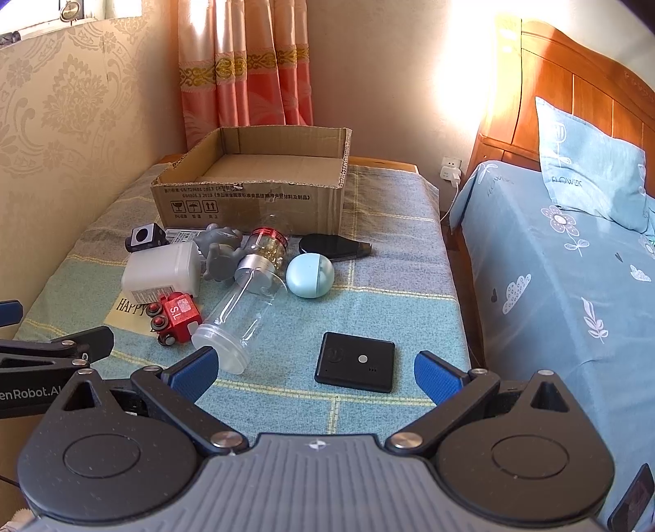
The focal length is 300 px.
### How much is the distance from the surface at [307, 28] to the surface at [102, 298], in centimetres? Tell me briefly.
They're about 103.5 centimetres apart.

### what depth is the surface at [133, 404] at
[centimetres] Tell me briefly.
7.3 centimetres.

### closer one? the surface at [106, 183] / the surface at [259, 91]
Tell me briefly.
It looks like the surface at [106, 183] is nearer.

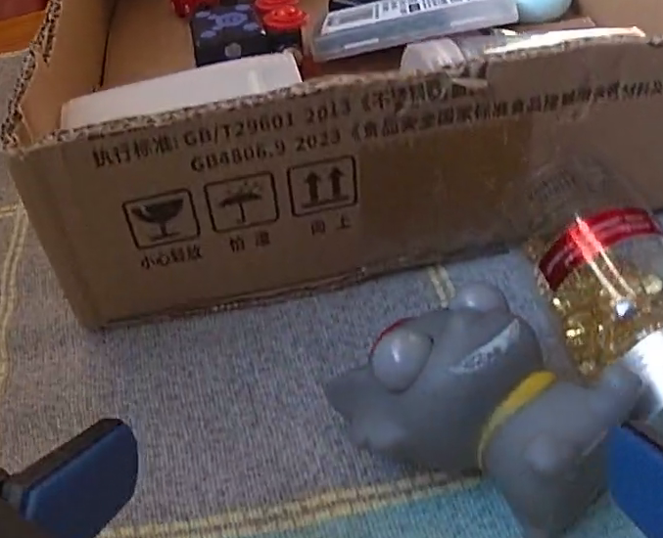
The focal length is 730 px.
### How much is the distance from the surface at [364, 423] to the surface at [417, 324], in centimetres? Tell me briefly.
They're about 2.9 centimetres apart.

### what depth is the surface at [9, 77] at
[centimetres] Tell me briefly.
35.3 centimetres.

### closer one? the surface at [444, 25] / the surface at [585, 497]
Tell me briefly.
It looks like the surface at [585, 497] is nearer.

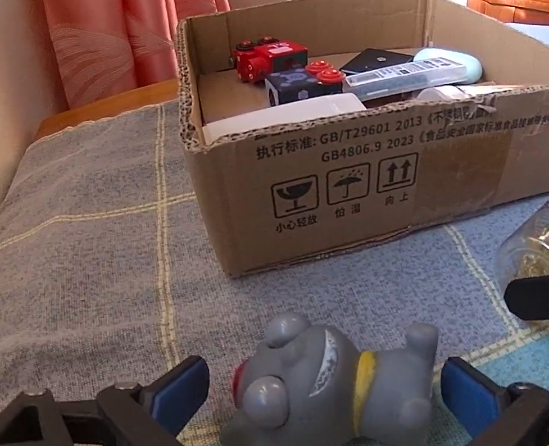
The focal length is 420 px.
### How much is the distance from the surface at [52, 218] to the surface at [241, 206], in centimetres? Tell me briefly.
They're about 15.3 centimetres apart.

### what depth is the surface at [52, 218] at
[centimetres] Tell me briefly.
24.9 centimetres.

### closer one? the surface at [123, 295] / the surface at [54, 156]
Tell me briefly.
It looks like the surface at [123, 295] is nearer.

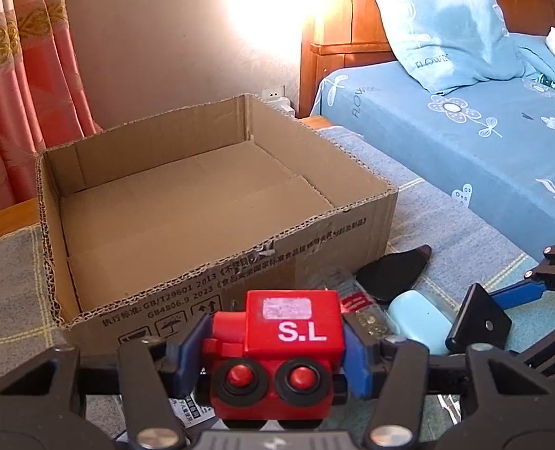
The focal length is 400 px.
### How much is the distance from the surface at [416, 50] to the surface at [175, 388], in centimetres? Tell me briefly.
They're about 117.4 centimetres apart.

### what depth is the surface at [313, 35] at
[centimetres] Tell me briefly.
104.8 centimetres.

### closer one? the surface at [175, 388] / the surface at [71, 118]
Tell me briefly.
It looks like the surface at [175, 388] is nearer.

